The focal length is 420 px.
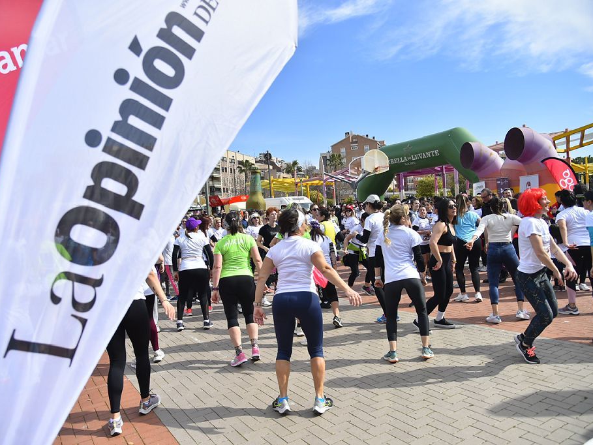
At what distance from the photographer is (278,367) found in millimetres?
3870

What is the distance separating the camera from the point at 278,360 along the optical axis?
3.90 meters

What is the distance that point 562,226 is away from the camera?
654 cm

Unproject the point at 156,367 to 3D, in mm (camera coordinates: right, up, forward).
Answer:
(-1853, -1907, 5515)

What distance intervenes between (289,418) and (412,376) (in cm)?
155

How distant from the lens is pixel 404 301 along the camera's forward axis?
8.40 metres

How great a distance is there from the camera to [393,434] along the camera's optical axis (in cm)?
346

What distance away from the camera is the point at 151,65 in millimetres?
1391

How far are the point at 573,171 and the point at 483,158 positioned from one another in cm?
606

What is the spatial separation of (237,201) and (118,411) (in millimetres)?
39402

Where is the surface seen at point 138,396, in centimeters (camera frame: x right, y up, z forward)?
(-175, -193, 463)

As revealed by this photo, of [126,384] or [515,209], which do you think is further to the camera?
[515,209]

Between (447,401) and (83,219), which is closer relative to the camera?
(83,219)

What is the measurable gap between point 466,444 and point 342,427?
983 mm

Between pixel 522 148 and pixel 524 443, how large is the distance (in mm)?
14698

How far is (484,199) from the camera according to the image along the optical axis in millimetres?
9156

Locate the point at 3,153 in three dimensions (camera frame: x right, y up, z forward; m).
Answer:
(-0.80, 0.19, 1.13)

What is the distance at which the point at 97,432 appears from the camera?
12.6 ft

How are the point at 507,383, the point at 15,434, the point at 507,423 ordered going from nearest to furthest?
1. the point at 15,434
2. the point at 507,423
3. the point at 507,383

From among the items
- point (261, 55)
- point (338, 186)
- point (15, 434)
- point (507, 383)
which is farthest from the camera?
point (338, 186)

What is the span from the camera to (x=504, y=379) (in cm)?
436

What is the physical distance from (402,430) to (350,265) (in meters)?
5.53

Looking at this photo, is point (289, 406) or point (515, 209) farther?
point (515, 209)
